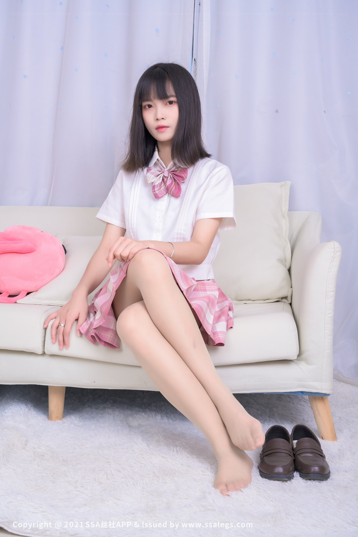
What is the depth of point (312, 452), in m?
1.685
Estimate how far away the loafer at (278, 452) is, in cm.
172.5
